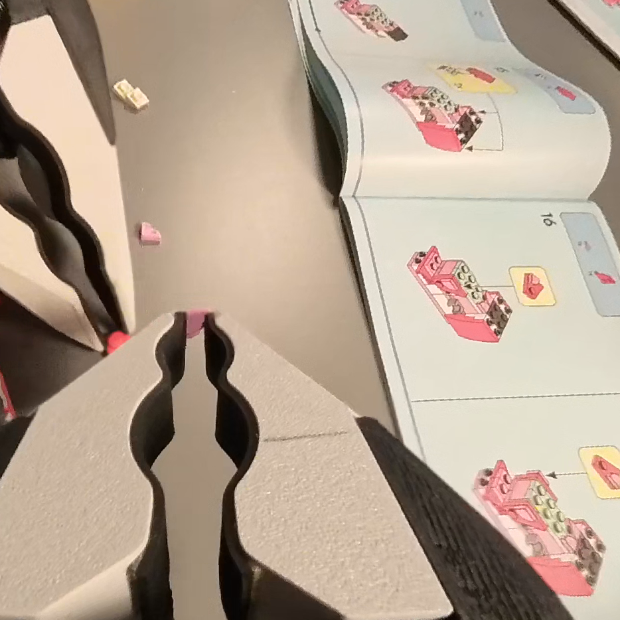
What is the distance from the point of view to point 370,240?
24.7 cm

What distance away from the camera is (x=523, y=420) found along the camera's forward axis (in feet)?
0.733

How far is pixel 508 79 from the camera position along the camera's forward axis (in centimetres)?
30.8

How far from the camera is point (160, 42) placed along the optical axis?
287 mm

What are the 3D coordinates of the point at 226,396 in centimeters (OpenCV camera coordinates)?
(-1.7, 1.7, 10.1)

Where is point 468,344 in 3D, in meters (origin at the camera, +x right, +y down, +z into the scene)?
(0.060, 0.016, 0.236)

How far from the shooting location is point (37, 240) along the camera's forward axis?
0.157 m

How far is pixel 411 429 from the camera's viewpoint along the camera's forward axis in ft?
0.679

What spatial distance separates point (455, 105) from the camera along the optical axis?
27.6 centimetres

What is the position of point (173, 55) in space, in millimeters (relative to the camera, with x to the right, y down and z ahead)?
(-74, -131, 285)

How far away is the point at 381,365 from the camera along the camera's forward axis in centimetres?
21.9

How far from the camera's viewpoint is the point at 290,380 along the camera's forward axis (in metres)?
0.107
